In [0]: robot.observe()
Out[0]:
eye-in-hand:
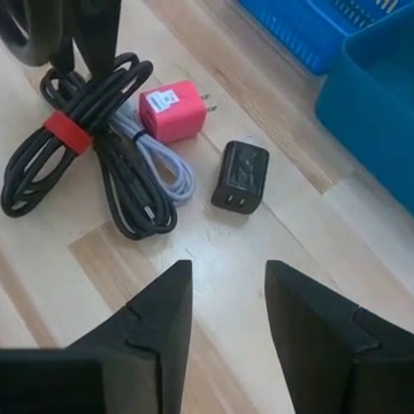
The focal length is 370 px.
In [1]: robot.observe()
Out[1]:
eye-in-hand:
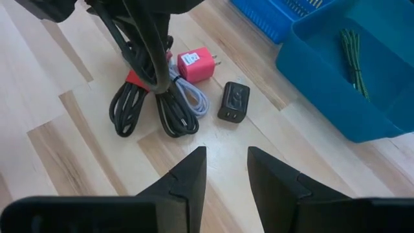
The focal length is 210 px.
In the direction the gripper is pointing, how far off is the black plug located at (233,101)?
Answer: 14.2 centimetres.
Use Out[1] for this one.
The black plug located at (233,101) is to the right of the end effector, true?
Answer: yes
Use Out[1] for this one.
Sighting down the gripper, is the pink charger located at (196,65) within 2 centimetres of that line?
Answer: no
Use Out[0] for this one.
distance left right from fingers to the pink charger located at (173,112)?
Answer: It comes to 2.5 centimetres left.
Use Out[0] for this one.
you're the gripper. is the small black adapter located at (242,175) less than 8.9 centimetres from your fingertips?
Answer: no
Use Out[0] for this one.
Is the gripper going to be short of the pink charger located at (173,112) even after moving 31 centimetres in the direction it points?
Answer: no
